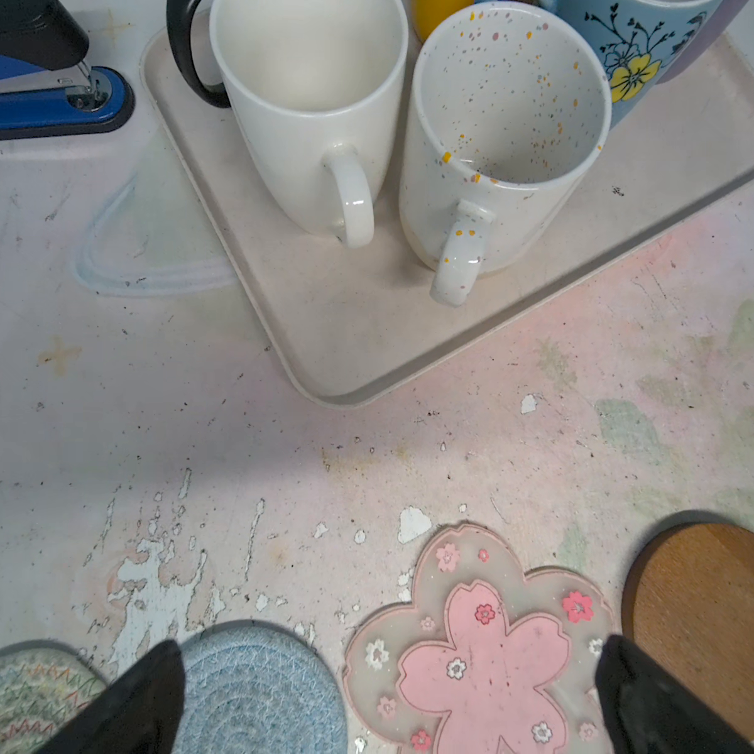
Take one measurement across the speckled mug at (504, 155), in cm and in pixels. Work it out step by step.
Physical size ≈ 8.4 cm
Opposite edges: (404, 143), (591, 167)
Apparent size = √((591 − 404)² + (167 − 143)²) = 189 px
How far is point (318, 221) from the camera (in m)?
0.25
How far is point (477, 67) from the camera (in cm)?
21.1
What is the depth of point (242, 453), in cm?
25.2
